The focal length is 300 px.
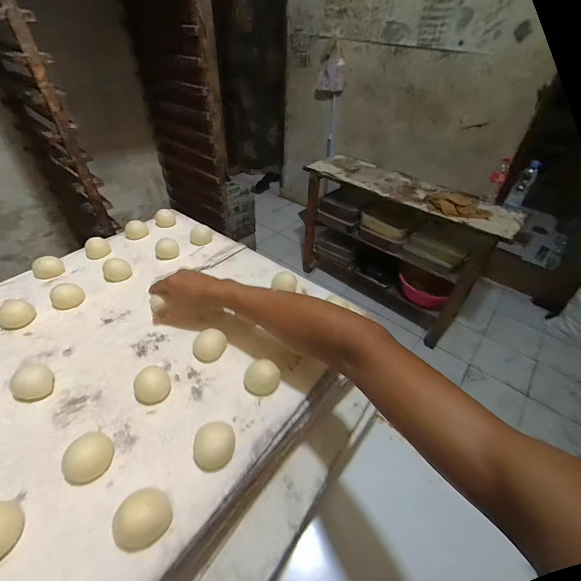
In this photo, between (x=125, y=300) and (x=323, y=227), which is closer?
(x=125, y=300)

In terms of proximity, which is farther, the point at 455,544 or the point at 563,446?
the point at 563,446

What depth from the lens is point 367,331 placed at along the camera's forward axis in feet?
1.055

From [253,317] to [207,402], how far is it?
5.06 inches

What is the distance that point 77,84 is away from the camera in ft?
4.769

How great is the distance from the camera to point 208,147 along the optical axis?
147.2 centimetres

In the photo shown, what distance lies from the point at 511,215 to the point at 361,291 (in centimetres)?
96.1

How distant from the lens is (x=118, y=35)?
137.8 cm

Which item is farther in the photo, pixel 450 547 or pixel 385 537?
pixel 385 537

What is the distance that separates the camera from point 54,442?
348mm

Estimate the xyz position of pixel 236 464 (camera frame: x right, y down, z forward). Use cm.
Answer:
(-6.1, 19.8, 33.8)

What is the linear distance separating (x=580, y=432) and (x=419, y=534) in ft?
5.173

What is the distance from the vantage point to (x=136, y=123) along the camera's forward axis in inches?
65.62

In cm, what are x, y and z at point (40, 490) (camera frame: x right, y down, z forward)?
(-26.2, 21.1, 31.3)

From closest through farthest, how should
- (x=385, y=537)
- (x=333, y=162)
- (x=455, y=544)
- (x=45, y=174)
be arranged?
(x=455, y=544) → (x=385, y=537) → (x=45, y=174) → (x=333, y=162)

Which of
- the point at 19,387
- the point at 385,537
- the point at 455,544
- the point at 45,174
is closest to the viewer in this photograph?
the point at 19,387

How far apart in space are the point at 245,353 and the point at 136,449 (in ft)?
0.593

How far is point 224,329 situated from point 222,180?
126.1 cm

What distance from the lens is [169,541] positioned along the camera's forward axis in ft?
0.947

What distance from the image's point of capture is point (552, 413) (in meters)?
1.523

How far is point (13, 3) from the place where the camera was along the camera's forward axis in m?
0.805

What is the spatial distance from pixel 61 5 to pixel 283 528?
1976 mm

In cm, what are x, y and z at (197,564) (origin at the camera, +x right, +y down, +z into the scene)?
(-11.2, 33.2, 36.0)
